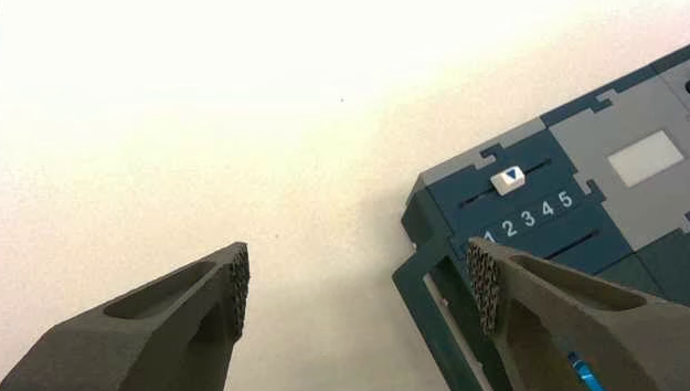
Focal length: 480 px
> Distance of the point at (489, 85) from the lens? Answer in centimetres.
45.4 centimetres
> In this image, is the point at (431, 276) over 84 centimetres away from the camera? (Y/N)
N
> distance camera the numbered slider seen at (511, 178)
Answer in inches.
12.6 inches
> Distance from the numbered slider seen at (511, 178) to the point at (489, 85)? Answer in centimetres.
16.6 centimetres
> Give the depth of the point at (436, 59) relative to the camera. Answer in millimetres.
463 millimetres
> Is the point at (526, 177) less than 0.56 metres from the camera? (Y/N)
Y
